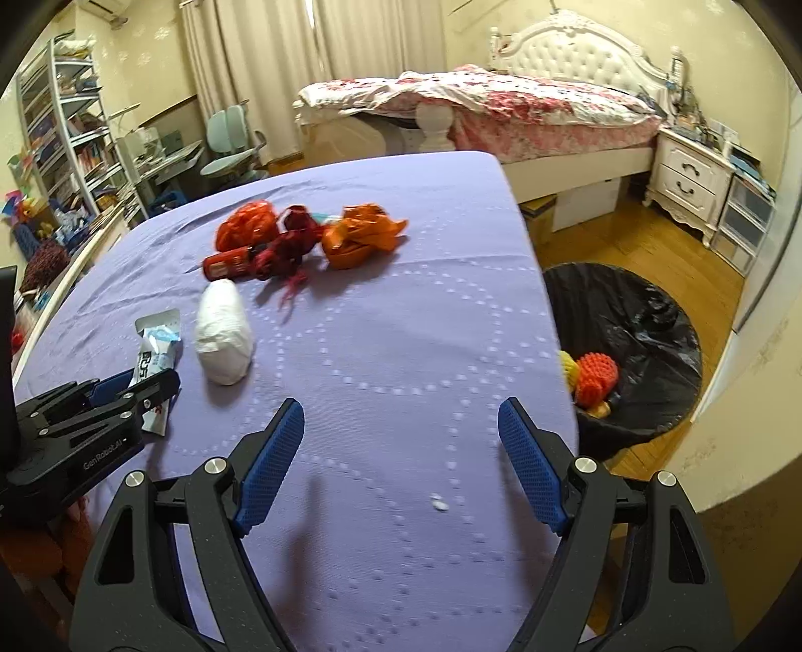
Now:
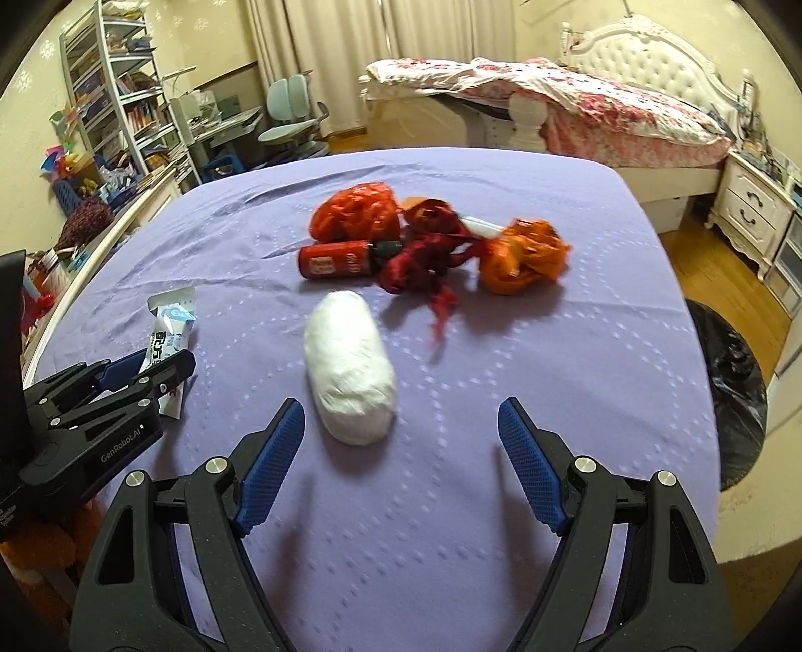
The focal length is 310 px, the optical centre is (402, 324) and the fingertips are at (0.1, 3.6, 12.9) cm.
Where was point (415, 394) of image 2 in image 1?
[267, 346]
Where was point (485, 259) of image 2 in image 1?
[322, 242]
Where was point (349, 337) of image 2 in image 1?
[215, 306]
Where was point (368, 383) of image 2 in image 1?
[220, 329]
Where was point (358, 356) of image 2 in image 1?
[217, 315]
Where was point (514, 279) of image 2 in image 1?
[340, 252]
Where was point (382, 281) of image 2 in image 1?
[253, 272]
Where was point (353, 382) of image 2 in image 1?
[211, 330]
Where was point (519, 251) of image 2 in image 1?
[343, 229]
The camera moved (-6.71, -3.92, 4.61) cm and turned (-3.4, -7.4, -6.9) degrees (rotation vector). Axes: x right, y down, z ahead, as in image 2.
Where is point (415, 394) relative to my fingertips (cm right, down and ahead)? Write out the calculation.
Match in image 1: (267, 346)
Lens distortion: too large to triangulate
Depth by eye: about 14.4 cm
Right of the camera = (x - centre x) * depth / focal length = (415 - 402) * 14.4 / 310 = 0.6 cm
Down from the camera = (y - centre y) * depth / focal length = (394 - 324) * 14.4 / 310 = 3.3 cm
Offset = (right, down, depth) - fingertips = (0.6, 3.3, 14.4) - (0.1, 3.6, 12.9) = (0.5, -0.3, 1.5) cm
Would closing now pinch that exact spot? no
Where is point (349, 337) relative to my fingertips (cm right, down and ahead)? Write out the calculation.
Match in image 1: (215, 306)
Lens distortion: too large to triangulate
Depth by eye: about 12.7 cm
Right of the camera = (x - centre x) * depth / focal length = (349 - 402) * 12.7 / 310 = -2.2 cm
Down from the camera = (y - centre y) * depth / focal length = (337 - 324) * 12.7 / 310 = 0.5 cm
Offset = (right, down, depth) - fingertips = (-2.2, 0.5, 12.7) - (0.1, 3.6, 12.9) = (-2.3, -3.1, -0.2) cm
Would closing now pinch that exact spot? no
